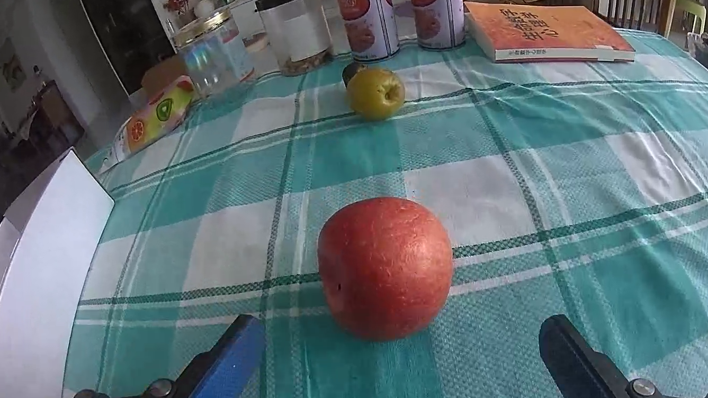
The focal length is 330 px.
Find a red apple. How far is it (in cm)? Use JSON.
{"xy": [386, 268], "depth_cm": 12.3}
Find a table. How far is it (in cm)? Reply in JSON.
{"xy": [660, 188], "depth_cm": 18.9}
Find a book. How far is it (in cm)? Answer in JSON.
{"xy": [546, 33], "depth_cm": 31.8}
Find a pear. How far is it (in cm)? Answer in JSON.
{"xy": [375, 92], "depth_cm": 25.6}
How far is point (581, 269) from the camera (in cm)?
16.8
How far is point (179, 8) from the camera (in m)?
1.889
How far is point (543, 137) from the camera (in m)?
0.238
